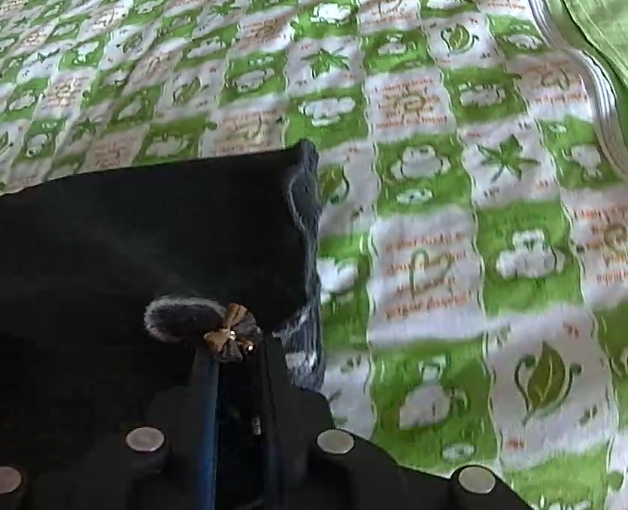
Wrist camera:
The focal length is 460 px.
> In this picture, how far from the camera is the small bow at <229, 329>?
123 mm
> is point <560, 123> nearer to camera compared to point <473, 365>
nope
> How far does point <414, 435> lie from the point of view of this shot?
135 mm
